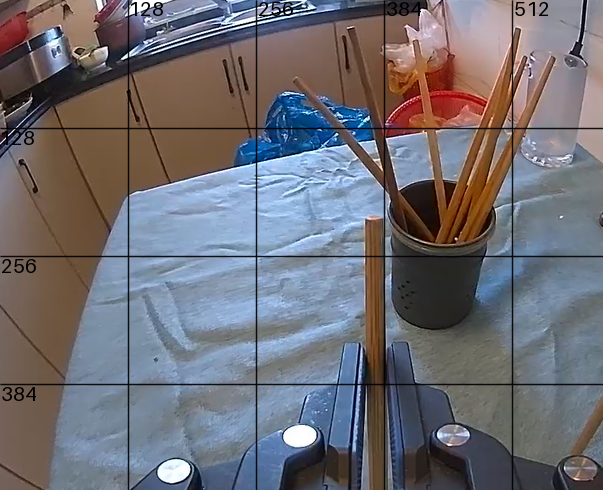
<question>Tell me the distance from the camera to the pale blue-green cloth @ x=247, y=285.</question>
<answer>41.2 cm</answer>
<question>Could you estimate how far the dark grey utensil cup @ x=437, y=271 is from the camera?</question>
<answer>28.3 cm</answer>
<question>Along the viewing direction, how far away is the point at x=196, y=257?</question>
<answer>46.0 cm</answer>
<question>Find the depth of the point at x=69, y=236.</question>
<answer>134.4 cm</answer>
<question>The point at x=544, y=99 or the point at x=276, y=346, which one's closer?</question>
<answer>The point at x=276, y=346</answer>
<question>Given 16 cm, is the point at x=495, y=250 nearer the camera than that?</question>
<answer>No</answer>
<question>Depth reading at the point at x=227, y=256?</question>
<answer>45.1 cm</answer>
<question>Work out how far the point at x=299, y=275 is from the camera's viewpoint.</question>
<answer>40.8 cm</answer>
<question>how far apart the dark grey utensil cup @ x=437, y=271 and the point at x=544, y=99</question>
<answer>33.5 cm</answer>
